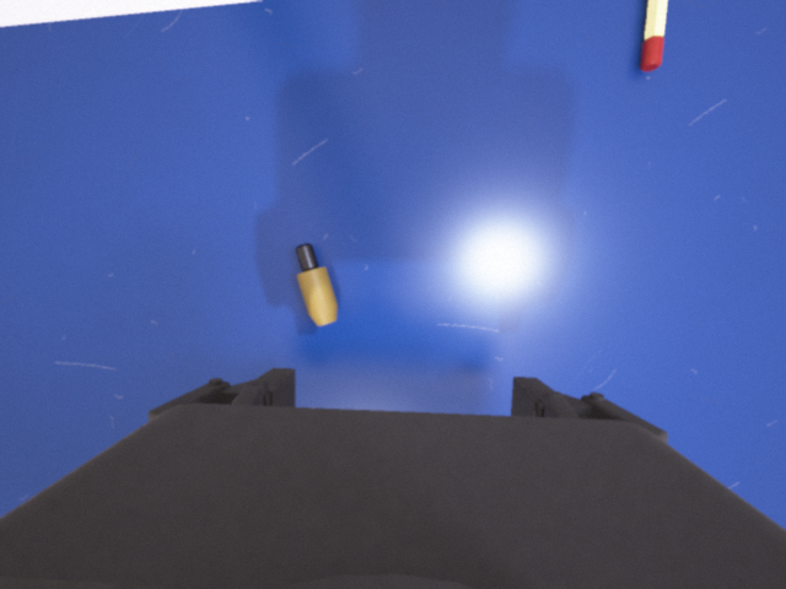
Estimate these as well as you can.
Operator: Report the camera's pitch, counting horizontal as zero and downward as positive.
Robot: 86 degrees
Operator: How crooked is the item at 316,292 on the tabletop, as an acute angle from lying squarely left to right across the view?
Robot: 74 degrees
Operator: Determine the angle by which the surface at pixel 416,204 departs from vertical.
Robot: 90 degrees
